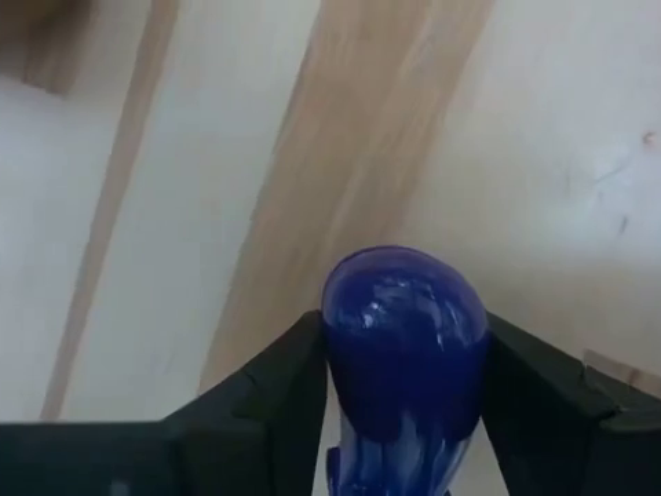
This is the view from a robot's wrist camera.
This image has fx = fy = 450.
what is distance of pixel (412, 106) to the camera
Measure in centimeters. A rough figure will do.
The camera is 11cm from pixel (412, 106).

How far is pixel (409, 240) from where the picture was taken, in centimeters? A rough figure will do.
11cm or so.

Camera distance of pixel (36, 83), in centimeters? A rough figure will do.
Estimated at 13cm.

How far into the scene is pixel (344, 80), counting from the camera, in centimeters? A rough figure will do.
Approximately 11cm.

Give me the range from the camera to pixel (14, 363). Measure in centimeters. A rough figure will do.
Around 14cm.

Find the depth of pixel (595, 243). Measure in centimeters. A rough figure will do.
10cm.

